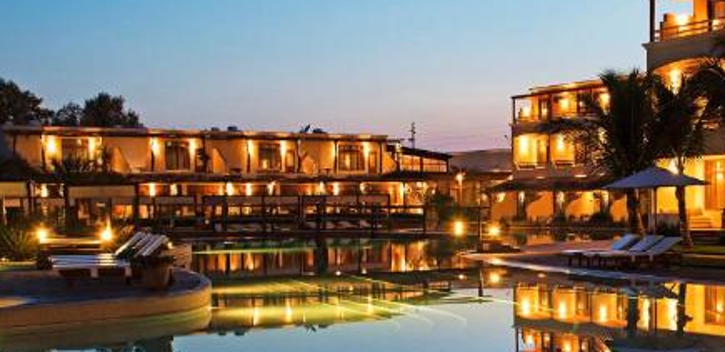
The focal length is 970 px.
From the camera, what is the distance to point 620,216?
38938 mm

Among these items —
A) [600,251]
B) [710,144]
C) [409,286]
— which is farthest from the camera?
[710,144]

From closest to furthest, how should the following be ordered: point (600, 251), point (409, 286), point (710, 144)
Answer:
point (409, 286), point (600, 251), point (710, 144)

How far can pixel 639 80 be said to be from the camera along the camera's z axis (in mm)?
25776

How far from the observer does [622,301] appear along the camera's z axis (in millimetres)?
15596

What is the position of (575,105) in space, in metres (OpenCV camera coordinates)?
(10.12, -3.32, 45.06)

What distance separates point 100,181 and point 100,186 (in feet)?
19.7

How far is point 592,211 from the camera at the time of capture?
43.9 m

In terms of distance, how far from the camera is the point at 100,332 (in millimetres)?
13286

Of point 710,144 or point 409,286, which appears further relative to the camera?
point 710,144

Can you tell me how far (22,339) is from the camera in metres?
12.8

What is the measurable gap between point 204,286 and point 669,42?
2368cm

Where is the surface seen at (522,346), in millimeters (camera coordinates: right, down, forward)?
(1940, 2053, 11488)

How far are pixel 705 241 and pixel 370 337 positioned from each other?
62.6 ft

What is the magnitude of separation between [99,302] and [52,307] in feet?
2.13

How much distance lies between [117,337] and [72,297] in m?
2.05

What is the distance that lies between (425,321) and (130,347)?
415cm

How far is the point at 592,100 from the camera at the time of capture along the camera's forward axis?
27.5 meters

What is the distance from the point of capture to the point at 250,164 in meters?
59.4

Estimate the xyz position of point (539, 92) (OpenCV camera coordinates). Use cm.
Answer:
(895, -420, 4828)

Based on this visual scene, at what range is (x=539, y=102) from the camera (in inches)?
1921

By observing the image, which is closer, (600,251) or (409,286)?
(409,286)
